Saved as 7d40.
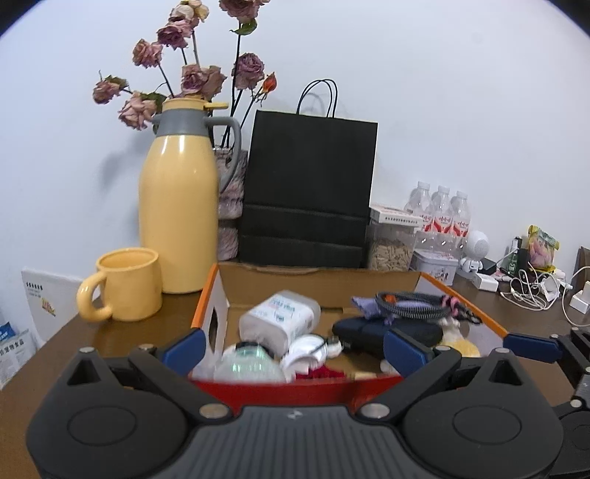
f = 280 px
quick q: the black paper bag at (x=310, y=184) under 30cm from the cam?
no
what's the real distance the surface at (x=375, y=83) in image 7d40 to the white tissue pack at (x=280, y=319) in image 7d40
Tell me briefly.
Best guess: 60.7cm.
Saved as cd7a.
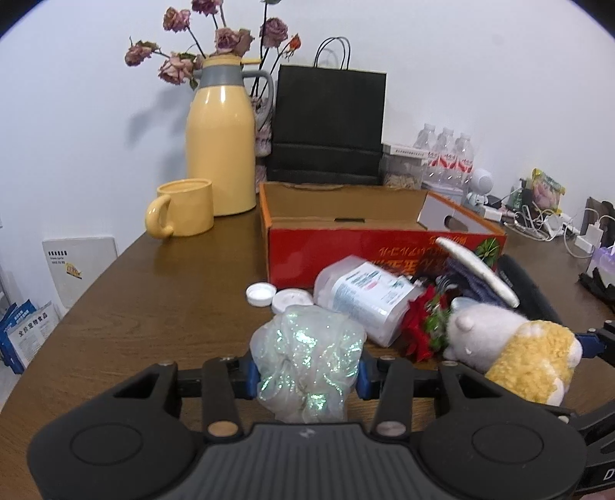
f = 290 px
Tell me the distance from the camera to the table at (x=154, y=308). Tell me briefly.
Depth: 26.4cm.
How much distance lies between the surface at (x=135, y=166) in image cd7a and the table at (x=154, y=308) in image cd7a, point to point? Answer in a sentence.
The distance is about 67.0cm.
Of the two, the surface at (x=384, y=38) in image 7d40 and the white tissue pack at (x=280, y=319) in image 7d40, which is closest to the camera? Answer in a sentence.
The white tissue pack at (x=280, y=319) in image 7d40 is nearer.
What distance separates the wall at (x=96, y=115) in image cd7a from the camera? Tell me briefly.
Approximately 59.6cm.
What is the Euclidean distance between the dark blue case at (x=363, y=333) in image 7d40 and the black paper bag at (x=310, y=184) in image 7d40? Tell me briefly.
34.4cm
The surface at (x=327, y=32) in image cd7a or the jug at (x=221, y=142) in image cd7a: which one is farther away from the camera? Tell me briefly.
Probably the surface at (x=327, y=32) in image cd7a.
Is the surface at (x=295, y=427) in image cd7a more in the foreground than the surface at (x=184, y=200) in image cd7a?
yes
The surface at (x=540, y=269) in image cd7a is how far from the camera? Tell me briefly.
Roughly 41.0cm from the viewpoint.
